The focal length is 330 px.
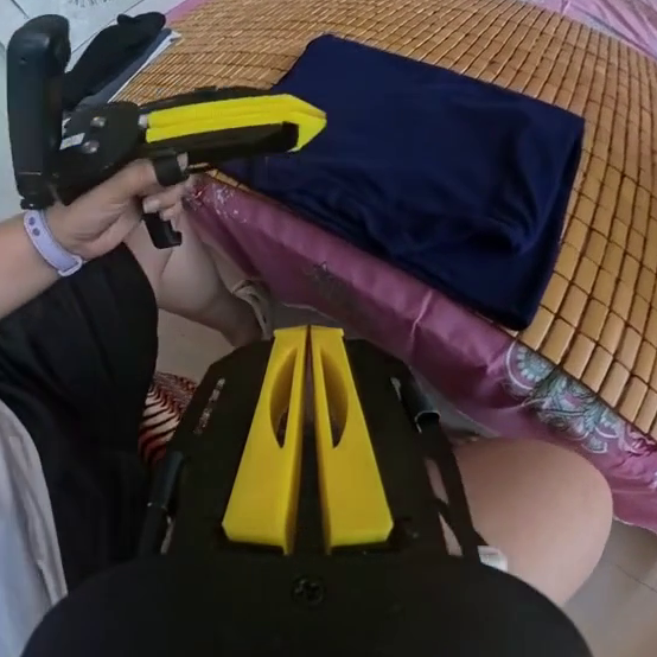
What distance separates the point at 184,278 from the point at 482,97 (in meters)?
0.51

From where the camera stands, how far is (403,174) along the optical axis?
1.074ft

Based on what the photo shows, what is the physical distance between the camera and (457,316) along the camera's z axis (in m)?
0.30

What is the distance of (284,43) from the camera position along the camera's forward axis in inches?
19.67

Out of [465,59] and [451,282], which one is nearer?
[451,282]

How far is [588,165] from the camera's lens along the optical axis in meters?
0.31

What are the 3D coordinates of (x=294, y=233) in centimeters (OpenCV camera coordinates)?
(-3.9, -11.1, 37.5)

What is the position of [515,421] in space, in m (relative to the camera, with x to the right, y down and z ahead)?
(0.206, 0.101, 0.325)

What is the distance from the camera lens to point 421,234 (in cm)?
30.4

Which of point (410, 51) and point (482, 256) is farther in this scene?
point (410, 51)

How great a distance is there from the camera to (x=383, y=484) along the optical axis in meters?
0.07

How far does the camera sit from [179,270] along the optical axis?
0.49 metres

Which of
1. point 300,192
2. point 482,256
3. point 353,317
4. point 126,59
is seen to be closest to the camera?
point 482,256

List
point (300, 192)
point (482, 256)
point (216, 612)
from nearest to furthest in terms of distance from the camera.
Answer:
point (216, 612)
point (482, 256)
point (300, 192)

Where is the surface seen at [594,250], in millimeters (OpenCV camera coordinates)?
(278, -80, 277)

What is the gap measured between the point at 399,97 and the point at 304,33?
13.51 inches

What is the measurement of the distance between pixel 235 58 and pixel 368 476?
737mm

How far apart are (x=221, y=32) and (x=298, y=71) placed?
0.41 meters

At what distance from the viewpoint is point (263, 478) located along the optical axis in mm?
66

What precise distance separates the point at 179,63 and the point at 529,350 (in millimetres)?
860

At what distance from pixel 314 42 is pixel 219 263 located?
434 millimetres

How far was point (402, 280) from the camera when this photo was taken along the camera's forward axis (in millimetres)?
323

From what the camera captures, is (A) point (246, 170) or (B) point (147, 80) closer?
(A) point (246, 170)
